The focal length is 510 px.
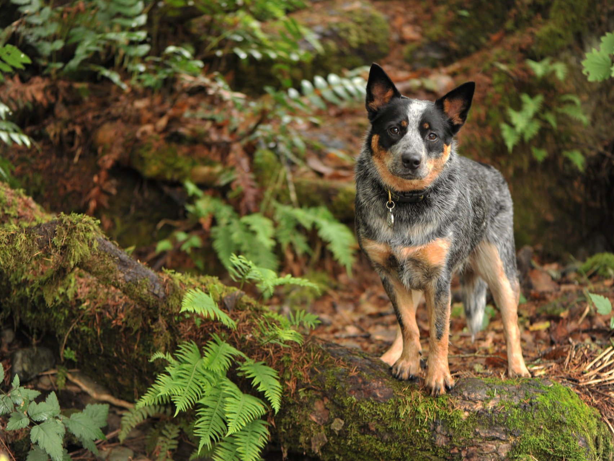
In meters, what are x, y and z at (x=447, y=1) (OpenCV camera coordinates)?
(2.45, -3.98, 8.82)

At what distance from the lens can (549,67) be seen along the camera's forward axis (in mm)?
6783

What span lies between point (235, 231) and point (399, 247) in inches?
110

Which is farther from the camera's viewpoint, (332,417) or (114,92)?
(114,92)

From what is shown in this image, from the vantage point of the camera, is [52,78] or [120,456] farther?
[52,78]

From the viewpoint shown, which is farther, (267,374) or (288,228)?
(288,228)

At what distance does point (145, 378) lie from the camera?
3.97m

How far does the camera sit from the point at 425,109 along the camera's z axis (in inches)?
148

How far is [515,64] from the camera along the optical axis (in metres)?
7.15

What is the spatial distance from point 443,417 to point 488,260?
164 cm

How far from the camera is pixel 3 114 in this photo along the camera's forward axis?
400 cm

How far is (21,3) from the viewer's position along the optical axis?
4.94m

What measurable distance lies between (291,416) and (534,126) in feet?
16.6

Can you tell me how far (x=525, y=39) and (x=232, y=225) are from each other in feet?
16.3

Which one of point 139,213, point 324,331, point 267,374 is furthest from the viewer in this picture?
point 139,213

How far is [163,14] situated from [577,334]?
5914mm

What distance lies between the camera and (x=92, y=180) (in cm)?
597

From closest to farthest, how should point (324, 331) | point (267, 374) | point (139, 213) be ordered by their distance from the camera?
point (267, 374) < point (324, 331) < point (139, 213)

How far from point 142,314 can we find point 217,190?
2846 mm

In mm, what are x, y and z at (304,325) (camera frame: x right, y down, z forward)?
(-20, 806, 4316)

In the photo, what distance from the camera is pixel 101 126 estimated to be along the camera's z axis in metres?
6.05

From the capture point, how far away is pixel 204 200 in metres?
6.18

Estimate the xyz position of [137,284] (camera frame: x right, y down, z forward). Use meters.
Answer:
(-1.24, 0.39, 3.72)
